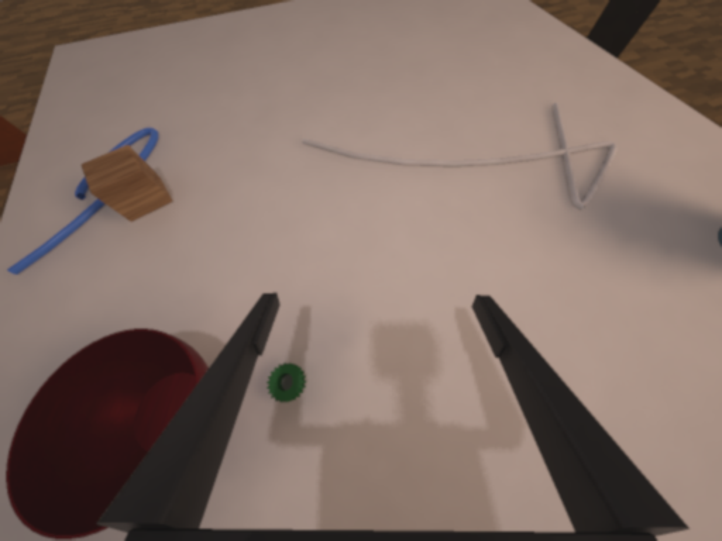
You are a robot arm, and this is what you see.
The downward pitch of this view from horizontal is 65°.
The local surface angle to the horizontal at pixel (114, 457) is 54°.
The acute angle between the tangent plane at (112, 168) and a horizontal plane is 0°.
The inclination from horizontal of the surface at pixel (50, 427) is 77°.
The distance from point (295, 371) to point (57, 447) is 0.12 m.
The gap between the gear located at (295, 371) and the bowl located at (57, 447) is 0.03 m.
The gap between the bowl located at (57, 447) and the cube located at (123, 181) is 0.13 m.
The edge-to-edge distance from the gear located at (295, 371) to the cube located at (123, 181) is 0.19 m.
